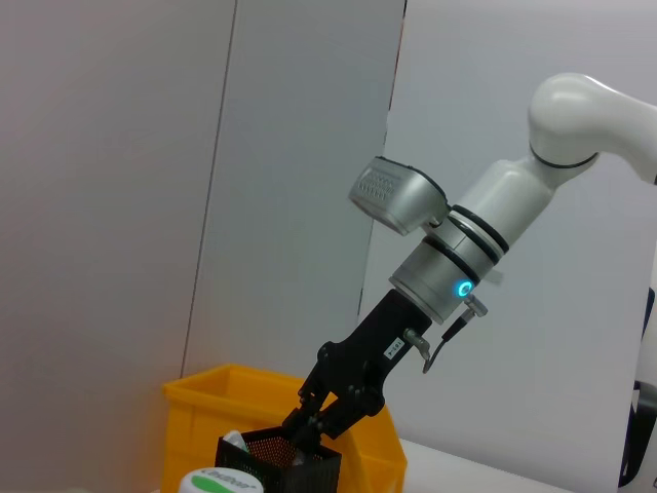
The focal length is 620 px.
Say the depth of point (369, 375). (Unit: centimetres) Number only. 49.7
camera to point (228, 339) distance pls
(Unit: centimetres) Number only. 71.5
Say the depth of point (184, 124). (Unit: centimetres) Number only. 60.4
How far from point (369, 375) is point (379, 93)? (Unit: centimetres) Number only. 57.6
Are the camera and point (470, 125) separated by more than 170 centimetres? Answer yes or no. no
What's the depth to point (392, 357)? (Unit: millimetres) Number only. 497
